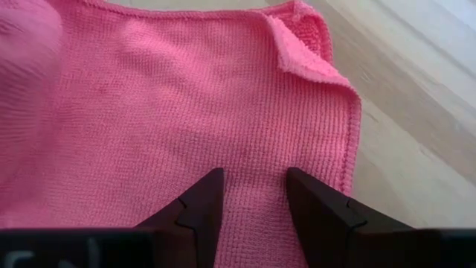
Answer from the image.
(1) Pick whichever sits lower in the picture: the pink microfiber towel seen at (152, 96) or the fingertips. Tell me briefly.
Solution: In the picture, the fingertips appear lower than the pink microfiber towel seen at (152, 96).
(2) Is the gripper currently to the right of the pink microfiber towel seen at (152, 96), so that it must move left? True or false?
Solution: true
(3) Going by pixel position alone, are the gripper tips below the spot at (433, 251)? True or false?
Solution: False.
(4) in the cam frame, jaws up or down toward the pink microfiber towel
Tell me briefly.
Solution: Should be up.
